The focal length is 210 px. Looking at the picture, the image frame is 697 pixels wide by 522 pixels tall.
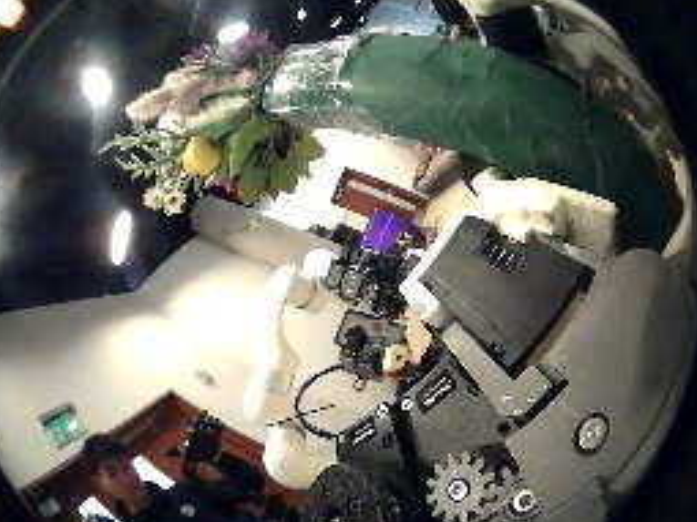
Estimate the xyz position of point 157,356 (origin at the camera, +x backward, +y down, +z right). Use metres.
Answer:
(-1.332, 0.903, -1.795)

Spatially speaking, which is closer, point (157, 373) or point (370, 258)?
point (370, 258)

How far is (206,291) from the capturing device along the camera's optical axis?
2149mm

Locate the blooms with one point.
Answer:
[217,129]

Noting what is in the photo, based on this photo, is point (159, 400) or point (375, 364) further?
point (159, 400)

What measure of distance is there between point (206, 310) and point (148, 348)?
772mm

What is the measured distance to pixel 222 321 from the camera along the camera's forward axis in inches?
77.41

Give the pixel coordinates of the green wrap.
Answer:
(501, 113)

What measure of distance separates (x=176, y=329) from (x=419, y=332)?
95.95 inches

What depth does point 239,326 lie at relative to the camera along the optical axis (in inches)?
78.39

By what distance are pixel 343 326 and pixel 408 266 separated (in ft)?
6.326

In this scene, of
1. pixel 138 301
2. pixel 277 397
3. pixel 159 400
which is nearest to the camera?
pixel 277 397

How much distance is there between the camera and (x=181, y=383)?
1.281 meters

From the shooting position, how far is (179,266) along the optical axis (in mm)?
2239

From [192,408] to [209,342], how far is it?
702mm

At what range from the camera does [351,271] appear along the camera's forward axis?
314mm

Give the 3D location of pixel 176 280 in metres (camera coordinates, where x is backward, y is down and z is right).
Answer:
(-2.086, 0.224, -2.173)

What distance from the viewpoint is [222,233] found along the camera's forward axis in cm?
256.3

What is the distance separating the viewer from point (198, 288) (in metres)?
2.130
